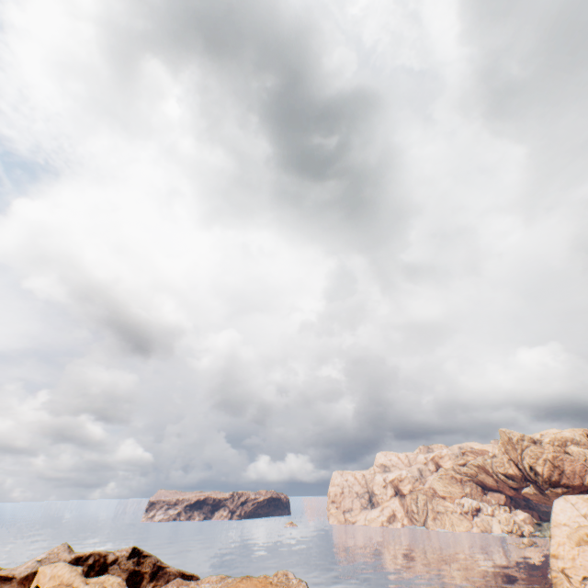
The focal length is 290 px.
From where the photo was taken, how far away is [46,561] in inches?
2234

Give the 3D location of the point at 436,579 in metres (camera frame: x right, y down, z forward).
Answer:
(38.54, 76.96, 79.31)

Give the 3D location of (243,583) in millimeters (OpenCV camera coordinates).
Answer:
(-6365, 36849, 37375)

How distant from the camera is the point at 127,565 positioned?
64938mm

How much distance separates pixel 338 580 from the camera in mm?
78438

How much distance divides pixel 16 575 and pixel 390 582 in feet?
271

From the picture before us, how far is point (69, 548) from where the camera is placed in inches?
2473

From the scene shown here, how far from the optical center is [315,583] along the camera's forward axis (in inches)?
2980

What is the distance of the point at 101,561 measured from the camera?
6225 centimetres

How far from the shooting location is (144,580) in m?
65.5

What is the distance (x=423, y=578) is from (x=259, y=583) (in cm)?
7021

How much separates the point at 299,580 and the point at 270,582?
20848 mm

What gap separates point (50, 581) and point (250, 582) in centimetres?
3971

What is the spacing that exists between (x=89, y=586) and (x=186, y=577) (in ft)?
106

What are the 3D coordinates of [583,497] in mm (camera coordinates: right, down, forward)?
(69693, 48929, 70688)

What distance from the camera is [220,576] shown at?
52.3 meters

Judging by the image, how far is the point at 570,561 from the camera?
214 feet

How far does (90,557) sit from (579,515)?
110 metres
